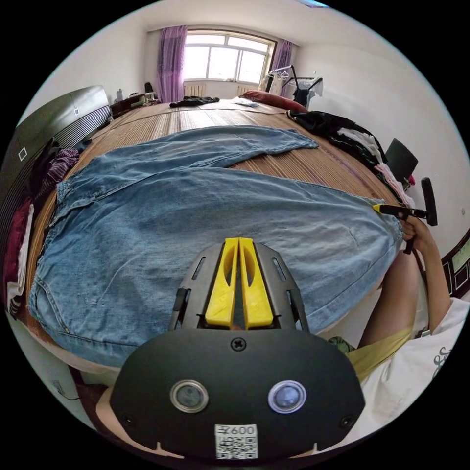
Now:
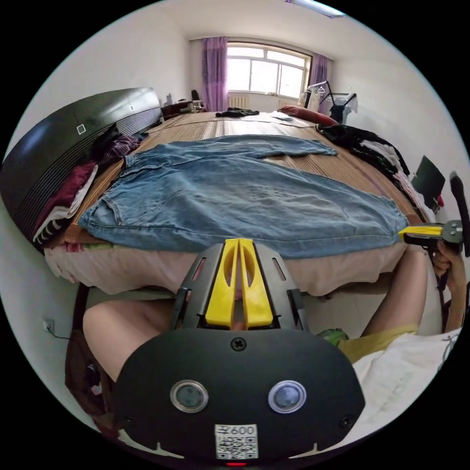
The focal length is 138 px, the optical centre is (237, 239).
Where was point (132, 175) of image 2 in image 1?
[61, 222]
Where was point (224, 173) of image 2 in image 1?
[189, 205]
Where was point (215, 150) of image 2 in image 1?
[169, 156]
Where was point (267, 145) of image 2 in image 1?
[240, 141]
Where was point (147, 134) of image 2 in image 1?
[89, 141]
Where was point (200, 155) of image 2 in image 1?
[148, 171]
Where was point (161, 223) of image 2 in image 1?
[118, 337]
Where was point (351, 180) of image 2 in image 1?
[344, 183]
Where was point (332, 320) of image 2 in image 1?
hidden
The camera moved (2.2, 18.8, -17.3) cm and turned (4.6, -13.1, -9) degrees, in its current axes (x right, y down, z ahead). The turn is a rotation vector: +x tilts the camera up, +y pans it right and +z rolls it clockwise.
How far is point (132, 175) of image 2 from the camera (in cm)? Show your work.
In image 1: (61, 222)
Lens distortion: too large to triangulate
Estimated depth ≈ 49.4 cm
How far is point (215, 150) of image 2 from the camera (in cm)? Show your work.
In image 1: (169, 156)
Lens distortion: too large to triangulate
Estimated depth ≈ 65.1 cm
